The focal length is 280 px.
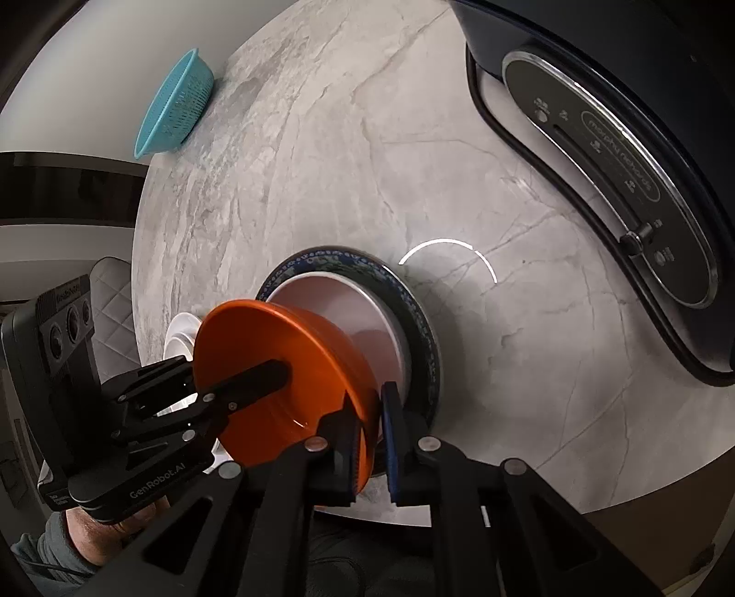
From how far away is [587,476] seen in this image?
0.425 ft

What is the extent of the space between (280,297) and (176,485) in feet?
0.400

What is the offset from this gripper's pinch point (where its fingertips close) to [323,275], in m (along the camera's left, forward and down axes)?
(0.026, 0.022, -0.060)

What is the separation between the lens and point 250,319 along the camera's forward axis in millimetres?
141

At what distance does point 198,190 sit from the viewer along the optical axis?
0.338 m

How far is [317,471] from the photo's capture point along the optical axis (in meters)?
0.072

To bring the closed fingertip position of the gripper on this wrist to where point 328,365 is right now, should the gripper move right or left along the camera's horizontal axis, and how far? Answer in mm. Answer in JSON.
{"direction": "left", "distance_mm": 23}

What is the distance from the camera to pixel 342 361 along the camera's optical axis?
10.1 cm

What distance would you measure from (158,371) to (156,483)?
0.104 m

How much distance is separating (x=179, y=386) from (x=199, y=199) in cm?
31.4

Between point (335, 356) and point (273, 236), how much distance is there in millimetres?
197

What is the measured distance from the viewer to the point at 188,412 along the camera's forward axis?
11.0 centimetres

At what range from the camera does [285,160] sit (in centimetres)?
24.4

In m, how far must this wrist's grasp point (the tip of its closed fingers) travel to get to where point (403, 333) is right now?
0.035

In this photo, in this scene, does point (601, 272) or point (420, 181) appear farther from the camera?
point (420, 181)

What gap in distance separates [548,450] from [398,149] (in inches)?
9.51

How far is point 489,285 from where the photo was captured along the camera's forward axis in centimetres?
16.4

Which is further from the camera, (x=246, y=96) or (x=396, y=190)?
(x=246, y=96)

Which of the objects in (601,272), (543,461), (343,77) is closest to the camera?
(601,272)

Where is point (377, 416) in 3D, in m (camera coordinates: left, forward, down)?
(-0.003, 0.108, 0.039)

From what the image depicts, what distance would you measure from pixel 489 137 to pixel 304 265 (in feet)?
0.511

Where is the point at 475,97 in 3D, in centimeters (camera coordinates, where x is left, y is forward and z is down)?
(-7.7, 14.6, -16.0)

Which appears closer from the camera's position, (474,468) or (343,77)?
(474,468)

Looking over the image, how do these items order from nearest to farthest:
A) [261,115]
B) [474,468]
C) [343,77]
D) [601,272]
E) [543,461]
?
[474,468]
[601,272]
[543,461]
[343,77]
[261,115]

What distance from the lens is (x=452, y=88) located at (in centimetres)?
15.9

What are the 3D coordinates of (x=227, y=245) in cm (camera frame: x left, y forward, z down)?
(16.7, 29.5, -8.6)

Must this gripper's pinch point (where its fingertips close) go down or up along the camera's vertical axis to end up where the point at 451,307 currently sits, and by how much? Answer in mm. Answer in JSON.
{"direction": "up", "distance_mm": 43}
